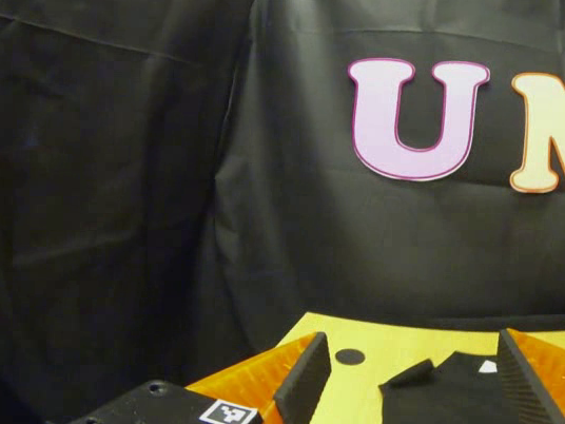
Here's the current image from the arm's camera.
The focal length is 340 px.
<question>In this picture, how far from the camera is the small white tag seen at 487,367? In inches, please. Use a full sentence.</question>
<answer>The range from the camera to the small white tag seen at 487,367 is 16 inches.</answer>
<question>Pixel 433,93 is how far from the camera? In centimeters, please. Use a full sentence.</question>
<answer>Pixel 433,93 is at a depth of 61 centimeters.</answer>
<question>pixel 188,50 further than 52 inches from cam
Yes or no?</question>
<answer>no</answer>
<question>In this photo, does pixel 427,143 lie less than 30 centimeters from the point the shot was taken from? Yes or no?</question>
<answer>no</answer>
